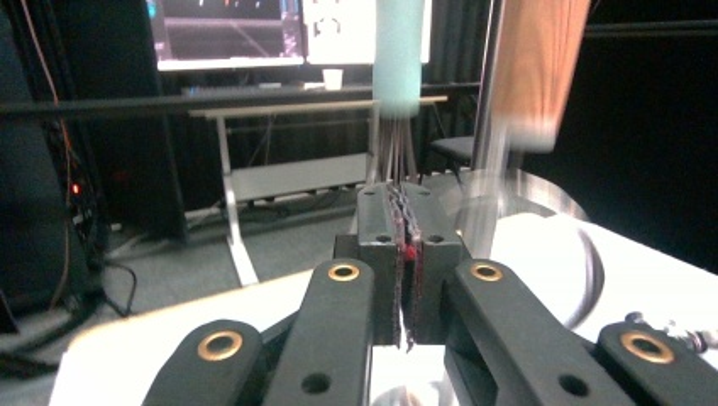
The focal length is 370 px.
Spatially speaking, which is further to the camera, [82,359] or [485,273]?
[82,359]

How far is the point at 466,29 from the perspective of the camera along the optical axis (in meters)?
2.301

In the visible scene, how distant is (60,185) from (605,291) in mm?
1472

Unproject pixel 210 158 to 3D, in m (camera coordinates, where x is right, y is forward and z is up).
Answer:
(-0.774, 1.917, 0.238)

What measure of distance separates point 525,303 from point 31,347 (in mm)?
1583

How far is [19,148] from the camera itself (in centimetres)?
107.8

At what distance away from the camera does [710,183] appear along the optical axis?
1.009 m

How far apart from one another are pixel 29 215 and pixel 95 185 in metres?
0.625

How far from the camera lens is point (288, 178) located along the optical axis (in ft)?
5.817

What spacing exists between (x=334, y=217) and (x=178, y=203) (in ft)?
2.774

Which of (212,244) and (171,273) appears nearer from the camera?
(171,273)

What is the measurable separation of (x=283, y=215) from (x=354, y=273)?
208.6 cm

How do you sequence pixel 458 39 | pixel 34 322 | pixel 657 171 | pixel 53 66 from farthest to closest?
1. pixel 458 39
2. pixel 53 66
3. pixel 34 322
4. pixel 657 171

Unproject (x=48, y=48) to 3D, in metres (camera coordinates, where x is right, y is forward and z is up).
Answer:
(-1.256, 1.476, 0.629)

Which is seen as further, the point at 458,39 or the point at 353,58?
the point at 458,39

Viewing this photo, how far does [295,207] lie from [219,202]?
437mm

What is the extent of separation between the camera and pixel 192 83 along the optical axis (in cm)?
148.4

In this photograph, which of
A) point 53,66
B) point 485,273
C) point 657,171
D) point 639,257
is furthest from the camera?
point 53,66

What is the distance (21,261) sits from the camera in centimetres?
116.6

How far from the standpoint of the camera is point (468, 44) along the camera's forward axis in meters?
2.346

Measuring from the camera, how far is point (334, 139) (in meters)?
1.991

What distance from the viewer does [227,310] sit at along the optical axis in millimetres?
448

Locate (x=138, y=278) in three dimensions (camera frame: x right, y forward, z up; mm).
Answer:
(-939, 1553, -318)
